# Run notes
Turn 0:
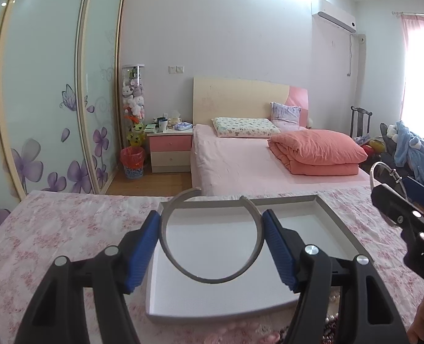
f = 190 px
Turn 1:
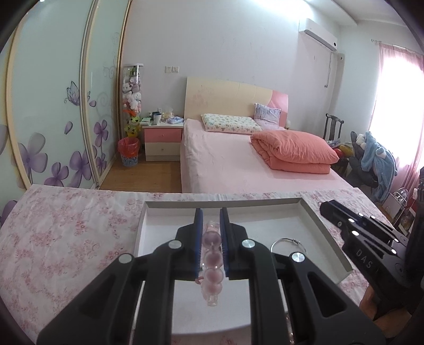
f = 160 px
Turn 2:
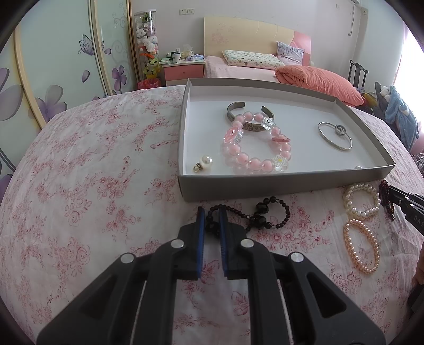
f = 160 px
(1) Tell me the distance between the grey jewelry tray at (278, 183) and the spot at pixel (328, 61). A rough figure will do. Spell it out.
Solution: three hundred three centimetres
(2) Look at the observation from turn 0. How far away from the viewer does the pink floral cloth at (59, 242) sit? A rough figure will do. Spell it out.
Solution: twenty-four centimetres
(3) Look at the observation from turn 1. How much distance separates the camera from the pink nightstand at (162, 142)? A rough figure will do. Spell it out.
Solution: one hundred eighty-one centimetres
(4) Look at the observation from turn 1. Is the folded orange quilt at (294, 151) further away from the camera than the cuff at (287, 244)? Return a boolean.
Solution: true
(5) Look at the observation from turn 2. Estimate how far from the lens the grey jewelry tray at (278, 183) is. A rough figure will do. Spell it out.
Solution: twelve centimetres
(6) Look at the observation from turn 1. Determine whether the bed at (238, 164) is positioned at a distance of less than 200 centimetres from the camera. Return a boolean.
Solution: true
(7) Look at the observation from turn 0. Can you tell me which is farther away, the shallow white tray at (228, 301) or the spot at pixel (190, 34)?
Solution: the spot at pixel (190, 34)
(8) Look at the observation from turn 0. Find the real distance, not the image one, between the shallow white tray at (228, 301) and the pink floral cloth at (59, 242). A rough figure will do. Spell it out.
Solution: thirty centimetres
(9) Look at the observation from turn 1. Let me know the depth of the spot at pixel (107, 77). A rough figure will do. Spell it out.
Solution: one hundred twenty-seven centimetres
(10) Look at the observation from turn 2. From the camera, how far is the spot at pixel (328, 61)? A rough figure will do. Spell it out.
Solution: one hundred sixty-five centimetres
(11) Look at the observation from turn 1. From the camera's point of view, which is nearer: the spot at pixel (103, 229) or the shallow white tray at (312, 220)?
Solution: the spot at pixel (103, 229)
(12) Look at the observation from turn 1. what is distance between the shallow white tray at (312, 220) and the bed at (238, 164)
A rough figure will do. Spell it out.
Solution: ninety-one centimetres
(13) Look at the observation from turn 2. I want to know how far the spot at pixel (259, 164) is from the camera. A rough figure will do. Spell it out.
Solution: fifteen centimetres
